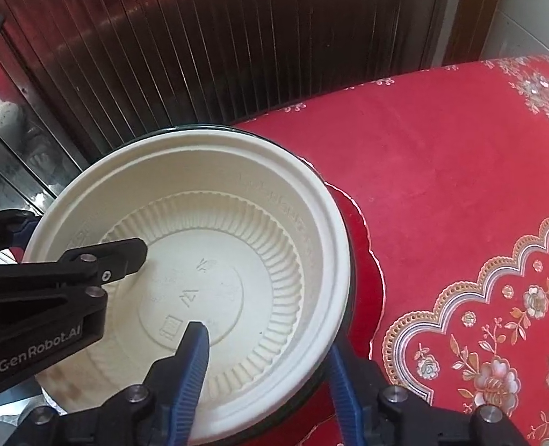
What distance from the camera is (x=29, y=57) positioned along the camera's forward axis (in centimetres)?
29.2

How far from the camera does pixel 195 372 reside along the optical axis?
9.4 cm

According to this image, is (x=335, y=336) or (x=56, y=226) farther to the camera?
(x=56, y=226)

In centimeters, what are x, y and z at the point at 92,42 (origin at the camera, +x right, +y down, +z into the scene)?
(-22.6, -23.4, 32.8)

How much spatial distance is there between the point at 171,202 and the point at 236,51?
365 millimetres

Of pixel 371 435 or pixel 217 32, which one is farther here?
pixel 217 32

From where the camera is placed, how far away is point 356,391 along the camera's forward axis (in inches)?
3.13

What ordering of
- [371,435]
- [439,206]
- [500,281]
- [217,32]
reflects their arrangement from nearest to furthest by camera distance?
[371,435] → [500,281] → [439,206] → [217,32]

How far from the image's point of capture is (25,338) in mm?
69

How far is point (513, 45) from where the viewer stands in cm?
45.3

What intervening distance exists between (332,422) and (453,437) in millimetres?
130

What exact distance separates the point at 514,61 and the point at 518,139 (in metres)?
0.18

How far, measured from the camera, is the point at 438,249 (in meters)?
0.22

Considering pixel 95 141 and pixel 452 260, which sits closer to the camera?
pixel 452 260

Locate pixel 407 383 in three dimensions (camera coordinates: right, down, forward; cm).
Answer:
(8.5, 9.9, 17.8)

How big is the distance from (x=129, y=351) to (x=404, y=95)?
315mm

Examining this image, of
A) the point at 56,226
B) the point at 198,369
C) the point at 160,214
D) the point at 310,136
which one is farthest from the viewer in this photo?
the point at 310,136

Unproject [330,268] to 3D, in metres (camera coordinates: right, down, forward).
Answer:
(0.021, 0.017, 0.122)

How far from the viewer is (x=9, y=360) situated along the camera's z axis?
0.06 meters

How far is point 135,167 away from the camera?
0.16 meters

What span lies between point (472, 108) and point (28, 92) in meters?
0.53

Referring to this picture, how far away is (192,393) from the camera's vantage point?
0.286ft

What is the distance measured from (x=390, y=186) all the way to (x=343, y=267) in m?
0.15
